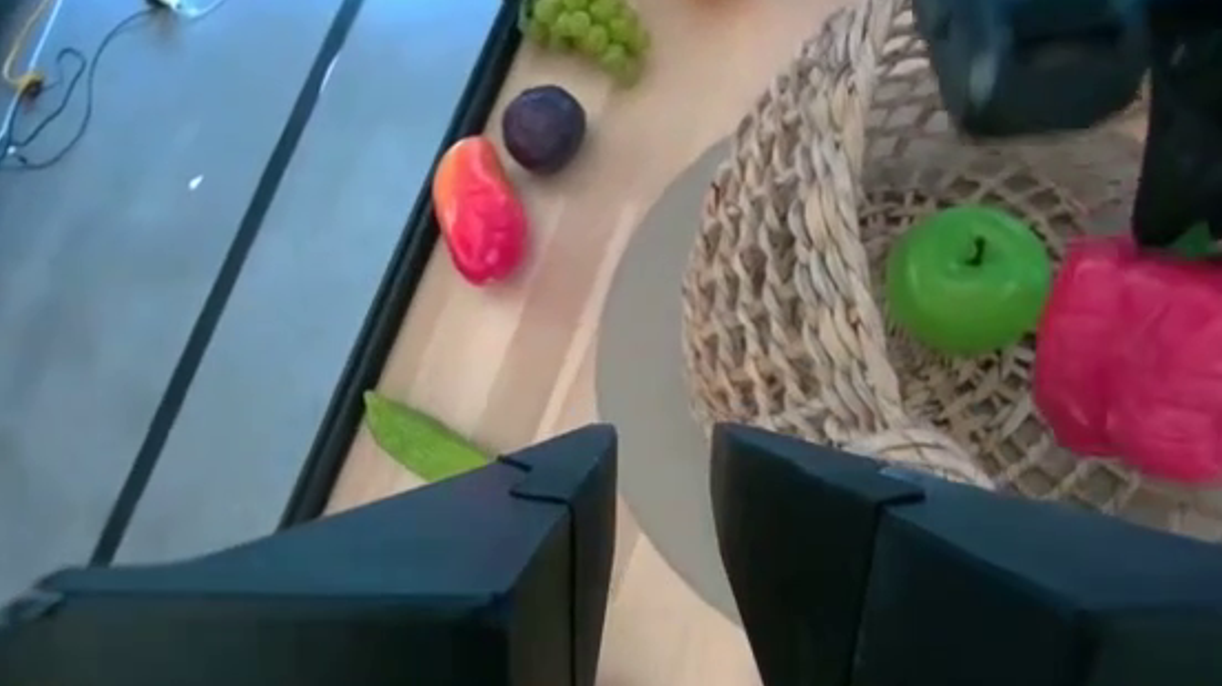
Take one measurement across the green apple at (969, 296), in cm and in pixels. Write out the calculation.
True span ≈ 7.6 cm
Edge pixels: (969, 204), (969, 352)
Apparent span = 352 - 204 = 148 px
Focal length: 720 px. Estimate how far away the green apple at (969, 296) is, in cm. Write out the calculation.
Distance from the camera = focal length × true span / apparent span = 720 × 7.6 / 148 = 37.0 cm
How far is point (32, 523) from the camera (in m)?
1.849
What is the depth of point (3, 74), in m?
2.469
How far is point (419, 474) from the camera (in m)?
0.493
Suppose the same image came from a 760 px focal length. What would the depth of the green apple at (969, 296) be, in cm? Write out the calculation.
Distance from the camera = focal length × true span / apparent span = 760 × 7.6 / 148 = 39.0 cm
